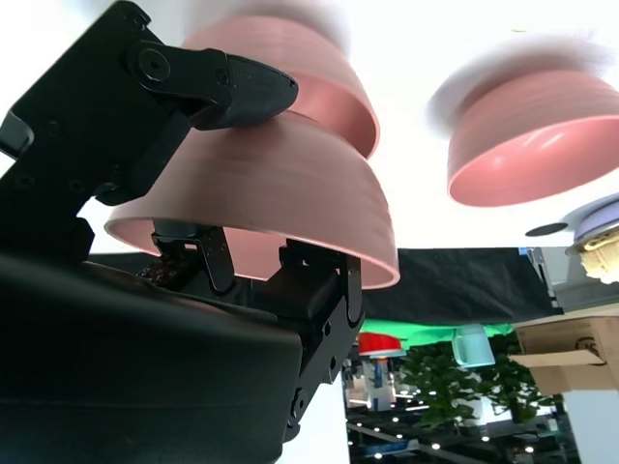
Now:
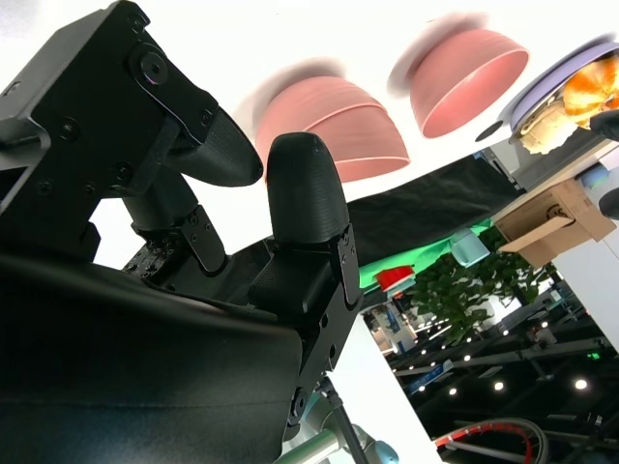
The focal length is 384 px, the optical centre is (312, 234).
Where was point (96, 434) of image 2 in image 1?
on the gripper
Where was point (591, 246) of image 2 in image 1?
[610, 396]
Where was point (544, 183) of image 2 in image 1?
[586, 309]
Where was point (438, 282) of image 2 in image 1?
[435, 360]
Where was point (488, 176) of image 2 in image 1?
[526, 279]
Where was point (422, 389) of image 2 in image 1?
[378, 456]
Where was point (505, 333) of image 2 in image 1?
[484, 438]
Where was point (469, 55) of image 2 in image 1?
[554, 103]
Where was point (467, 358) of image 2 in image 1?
[436, 446]
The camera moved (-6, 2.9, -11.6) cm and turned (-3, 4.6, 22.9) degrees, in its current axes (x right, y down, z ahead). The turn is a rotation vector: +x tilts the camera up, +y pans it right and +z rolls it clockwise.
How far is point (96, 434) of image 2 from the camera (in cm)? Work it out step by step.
Same point in image 1: it moves with the camera, so can't triangulate
Estimated depth ~ 5.4 cm
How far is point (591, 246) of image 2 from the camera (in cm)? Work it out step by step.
Same point in image 1: (610, 396)
Lens distortion: small
Corrected for the turn = (610, 396) rotated by (3, -4.6, -22.9) degrees = (593, 252)
Shift in y = 252 - 246 = 6 px, too small to triangulate
Estimated depth ~ 221.4 cm
